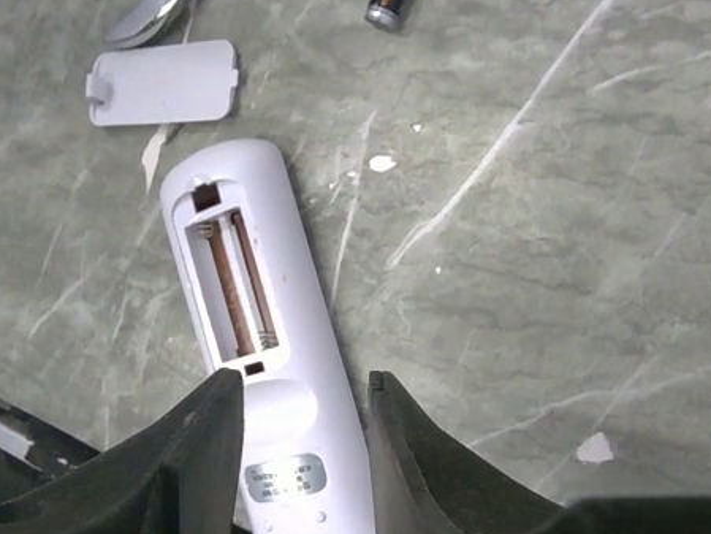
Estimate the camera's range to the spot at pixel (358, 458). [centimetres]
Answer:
21.1 cm.
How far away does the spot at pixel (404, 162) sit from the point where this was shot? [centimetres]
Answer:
21.6 cm.
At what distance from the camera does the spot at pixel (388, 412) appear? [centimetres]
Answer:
11.1 cm.
